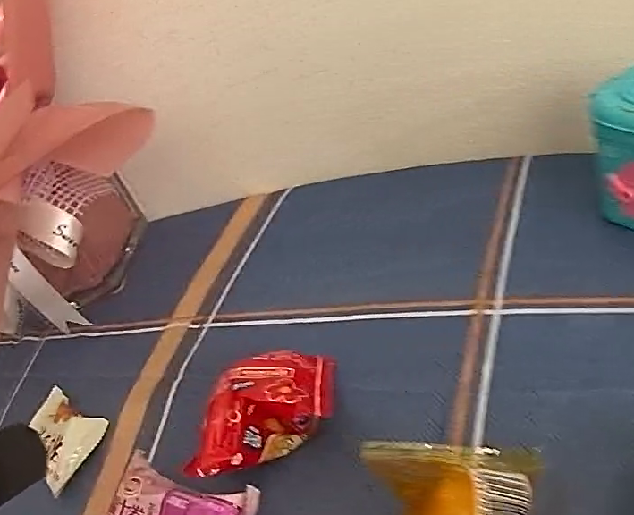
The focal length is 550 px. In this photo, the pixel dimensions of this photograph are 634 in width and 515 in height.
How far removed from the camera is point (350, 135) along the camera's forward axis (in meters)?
0.429

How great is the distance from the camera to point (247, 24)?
0.393 metres

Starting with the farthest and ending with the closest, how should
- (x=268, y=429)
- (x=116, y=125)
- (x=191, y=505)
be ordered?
(x=116, y=125) → (x=268, y=429) → (x=191, y=505)

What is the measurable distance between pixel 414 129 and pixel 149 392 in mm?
266

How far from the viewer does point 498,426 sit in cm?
22.8

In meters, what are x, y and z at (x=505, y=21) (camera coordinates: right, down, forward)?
(0.112, -0.164, 0.329)

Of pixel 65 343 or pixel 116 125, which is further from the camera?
pixel 65 343

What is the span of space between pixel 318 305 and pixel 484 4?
225mm

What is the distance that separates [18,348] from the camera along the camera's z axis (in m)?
0.520

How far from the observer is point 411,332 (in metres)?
0.293

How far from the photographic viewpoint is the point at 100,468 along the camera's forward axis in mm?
328

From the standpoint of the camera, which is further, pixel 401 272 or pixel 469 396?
pixel 401 272

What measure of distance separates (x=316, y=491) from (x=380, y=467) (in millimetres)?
63

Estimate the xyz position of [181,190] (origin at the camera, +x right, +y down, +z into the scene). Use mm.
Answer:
(-133, -69, 526)

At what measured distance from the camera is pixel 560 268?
285 millimetres

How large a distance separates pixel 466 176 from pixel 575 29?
134mm

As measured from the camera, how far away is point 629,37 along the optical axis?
30.0cm

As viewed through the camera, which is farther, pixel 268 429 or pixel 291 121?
pixel 291 121

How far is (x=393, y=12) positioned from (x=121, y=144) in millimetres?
202

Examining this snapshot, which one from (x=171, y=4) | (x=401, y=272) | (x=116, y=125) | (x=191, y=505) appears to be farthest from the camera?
(x=171, y=4)

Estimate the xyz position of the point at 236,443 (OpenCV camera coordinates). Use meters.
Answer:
(-0.040, 0.086, 0.249)

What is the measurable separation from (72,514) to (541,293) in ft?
1.056

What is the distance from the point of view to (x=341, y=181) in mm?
452
